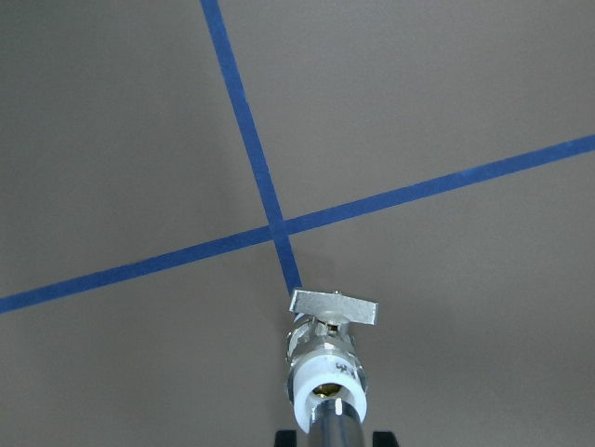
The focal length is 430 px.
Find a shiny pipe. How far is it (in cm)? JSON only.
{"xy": [333, 426], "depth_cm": 16.5}
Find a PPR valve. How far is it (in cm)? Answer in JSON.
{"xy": [325, 369], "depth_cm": 20.0}
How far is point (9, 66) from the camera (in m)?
0.264
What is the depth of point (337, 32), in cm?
26.2
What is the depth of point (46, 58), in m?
0.264
